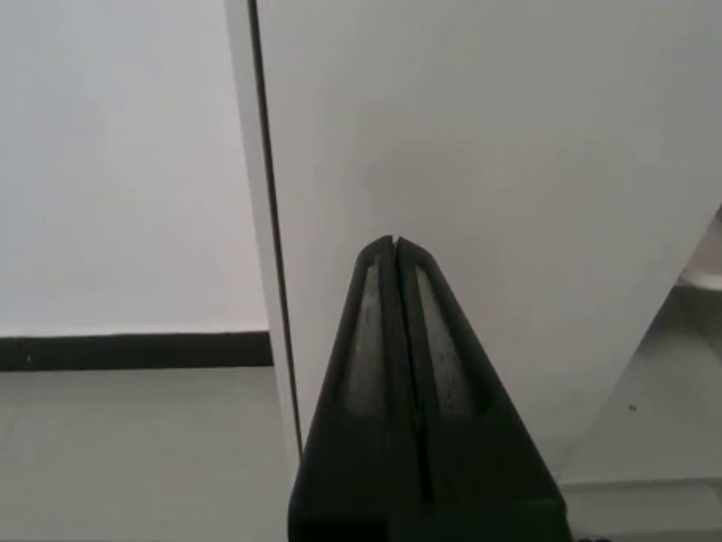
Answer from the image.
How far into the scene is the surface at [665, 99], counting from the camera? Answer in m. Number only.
0.241

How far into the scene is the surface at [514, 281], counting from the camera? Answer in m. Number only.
0.308

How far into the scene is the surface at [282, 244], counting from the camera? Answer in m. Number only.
0.271

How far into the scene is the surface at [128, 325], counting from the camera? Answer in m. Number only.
0.703

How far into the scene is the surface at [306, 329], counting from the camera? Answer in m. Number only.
0.314

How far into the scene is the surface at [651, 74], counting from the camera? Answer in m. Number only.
0.232

